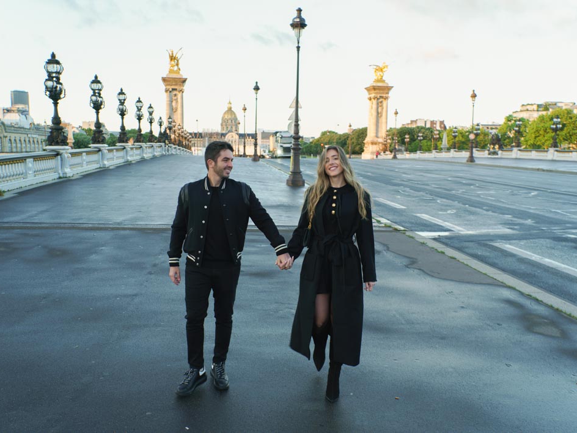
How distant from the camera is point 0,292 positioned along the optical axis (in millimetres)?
6797

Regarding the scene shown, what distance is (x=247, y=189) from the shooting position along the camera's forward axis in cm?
446

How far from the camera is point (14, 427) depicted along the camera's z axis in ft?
12.0

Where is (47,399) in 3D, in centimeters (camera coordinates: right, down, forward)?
(-177, 135, 407)

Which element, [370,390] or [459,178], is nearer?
[370,390]

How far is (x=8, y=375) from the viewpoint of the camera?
4.45 m

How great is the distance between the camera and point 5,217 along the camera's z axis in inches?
496

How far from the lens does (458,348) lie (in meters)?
5.26

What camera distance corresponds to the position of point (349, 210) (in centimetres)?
421

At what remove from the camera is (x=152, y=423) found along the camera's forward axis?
3786 mm

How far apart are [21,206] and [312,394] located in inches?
497

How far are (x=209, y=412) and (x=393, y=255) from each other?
19.7ft

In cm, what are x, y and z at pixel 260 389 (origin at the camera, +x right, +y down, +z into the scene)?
(-22, 135, 434)

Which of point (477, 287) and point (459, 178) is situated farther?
point (459, 178)

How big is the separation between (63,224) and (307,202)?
8.98 metres

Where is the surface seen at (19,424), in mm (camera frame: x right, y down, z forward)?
(-1804, 1390, 3709)

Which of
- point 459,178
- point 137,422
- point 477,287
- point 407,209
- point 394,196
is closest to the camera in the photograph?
point 137,422

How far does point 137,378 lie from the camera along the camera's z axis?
447cm

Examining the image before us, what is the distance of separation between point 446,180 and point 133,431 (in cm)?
2750

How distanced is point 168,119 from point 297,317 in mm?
77536

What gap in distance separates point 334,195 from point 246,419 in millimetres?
1755

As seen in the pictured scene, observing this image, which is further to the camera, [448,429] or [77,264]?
[77,264]

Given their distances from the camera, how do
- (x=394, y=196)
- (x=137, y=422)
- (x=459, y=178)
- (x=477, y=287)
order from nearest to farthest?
(x=137, y=422) → (x=477, y=287) → (x=394, y=196) → (x=459, y=178)
